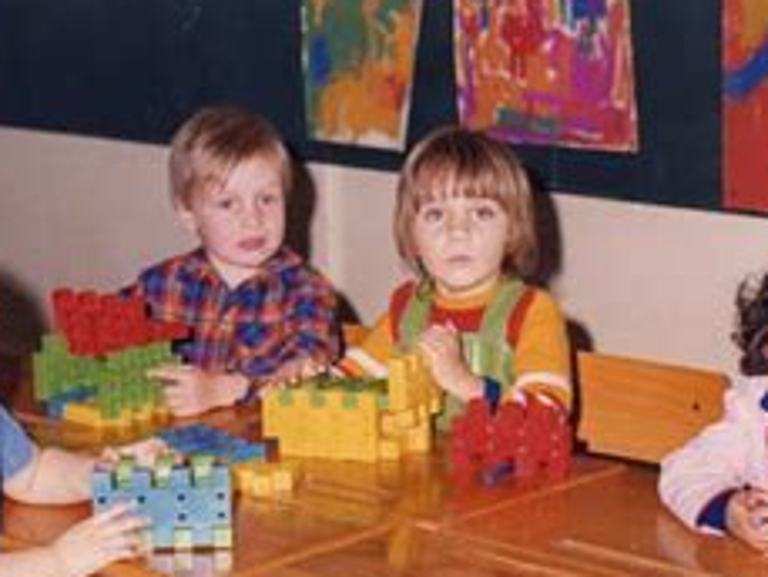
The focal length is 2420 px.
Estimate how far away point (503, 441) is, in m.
3.578
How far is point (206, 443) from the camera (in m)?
3.655
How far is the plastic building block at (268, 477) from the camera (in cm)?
350.4
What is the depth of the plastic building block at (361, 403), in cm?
367.2
